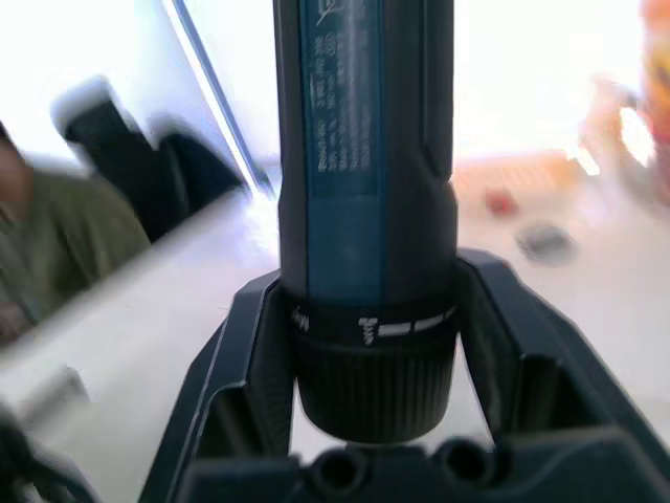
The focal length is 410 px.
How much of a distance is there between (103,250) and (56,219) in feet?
0.376

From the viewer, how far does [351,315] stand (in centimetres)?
7.5

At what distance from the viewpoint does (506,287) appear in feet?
0.233

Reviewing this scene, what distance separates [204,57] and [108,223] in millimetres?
454

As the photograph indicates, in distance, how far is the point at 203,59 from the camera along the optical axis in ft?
3.128

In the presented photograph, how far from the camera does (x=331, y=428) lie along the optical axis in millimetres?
86

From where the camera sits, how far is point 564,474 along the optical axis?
1.81 inches

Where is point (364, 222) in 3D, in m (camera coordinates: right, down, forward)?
(0.005, -0.005, 0.072)

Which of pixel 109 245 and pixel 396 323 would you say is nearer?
pixel 396 323

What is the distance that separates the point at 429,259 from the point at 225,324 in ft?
0.127

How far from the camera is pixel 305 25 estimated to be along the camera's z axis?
0.069m

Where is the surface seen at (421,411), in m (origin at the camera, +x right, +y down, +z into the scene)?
(0.018, 0.034, 0.085)

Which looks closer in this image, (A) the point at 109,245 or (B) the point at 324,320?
(B) the point at 324,320

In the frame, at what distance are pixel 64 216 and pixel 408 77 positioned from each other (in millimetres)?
1020

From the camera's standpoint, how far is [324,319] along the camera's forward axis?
77mm

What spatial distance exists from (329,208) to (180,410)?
0.040 metres

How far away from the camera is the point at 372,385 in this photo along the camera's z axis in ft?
0.259

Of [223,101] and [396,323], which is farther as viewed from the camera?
[223,101]

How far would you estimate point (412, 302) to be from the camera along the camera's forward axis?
7.5 cm

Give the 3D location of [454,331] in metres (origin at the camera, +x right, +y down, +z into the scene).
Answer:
(0.025, 0.017, 0.084)
